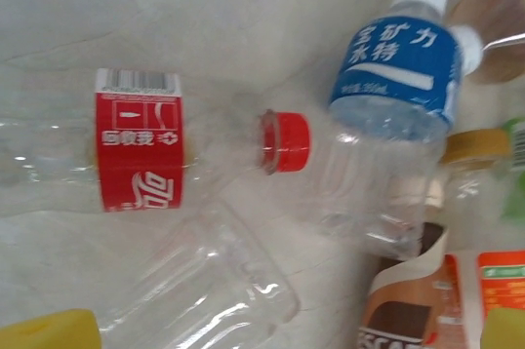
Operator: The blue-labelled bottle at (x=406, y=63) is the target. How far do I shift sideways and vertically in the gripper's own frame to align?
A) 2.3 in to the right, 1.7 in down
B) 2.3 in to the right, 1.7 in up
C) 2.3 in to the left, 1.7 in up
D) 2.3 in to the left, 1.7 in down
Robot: B
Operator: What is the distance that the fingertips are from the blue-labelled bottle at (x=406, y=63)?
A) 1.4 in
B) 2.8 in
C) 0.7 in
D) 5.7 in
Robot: D
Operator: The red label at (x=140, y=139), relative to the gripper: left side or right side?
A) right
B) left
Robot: B
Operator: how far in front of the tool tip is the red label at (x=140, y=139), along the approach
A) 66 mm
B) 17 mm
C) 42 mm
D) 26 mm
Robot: A
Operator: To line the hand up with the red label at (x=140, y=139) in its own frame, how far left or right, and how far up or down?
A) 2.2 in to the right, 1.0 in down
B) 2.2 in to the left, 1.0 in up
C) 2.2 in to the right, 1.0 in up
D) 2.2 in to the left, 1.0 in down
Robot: B
